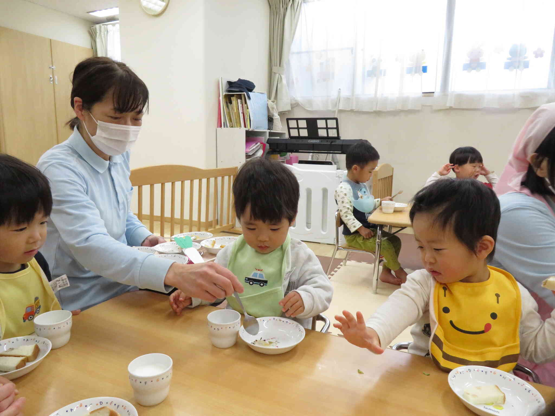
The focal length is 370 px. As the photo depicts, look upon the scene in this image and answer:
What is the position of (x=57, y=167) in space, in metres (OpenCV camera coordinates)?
(-0.63, -0.12, 1.05)

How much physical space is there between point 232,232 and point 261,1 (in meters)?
2.81

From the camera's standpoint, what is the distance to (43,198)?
2.89ft

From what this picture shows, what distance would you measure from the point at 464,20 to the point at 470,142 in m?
1.21

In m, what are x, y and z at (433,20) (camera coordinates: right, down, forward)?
(1.61, -1.92, 3.78)

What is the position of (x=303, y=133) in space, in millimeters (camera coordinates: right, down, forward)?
(281, -816, 4035)

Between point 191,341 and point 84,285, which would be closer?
point 191,341

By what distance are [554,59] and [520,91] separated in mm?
353

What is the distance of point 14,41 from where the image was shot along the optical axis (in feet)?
14.9

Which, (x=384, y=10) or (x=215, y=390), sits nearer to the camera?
(x=215, y=390)

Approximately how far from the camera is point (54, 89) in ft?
16.6

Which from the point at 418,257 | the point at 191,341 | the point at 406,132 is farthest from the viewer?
the point at 406,132

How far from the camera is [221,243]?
151cm

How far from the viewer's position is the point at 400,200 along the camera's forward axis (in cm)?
428

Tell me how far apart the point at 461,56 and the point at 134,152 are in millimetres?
3754

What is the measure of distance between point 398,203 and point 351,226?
0.46 metres

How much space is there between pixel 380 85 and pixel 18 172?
389 cm

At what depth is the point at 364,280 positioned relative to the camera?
298 centimetres

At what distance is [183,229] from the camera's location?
278 cm

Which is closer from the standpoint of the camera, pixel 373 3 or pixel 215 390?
pixel 215 390

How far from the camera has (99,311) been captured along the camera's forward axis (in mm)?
952

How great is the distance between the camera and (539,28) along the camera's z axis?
340 cm

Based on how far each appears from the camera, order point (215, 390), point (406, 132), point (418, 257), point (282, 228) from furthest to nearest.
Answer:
1. point (406, 132)
2. point (418, 257)
3. point (282, 228)
4. point (215, 390)
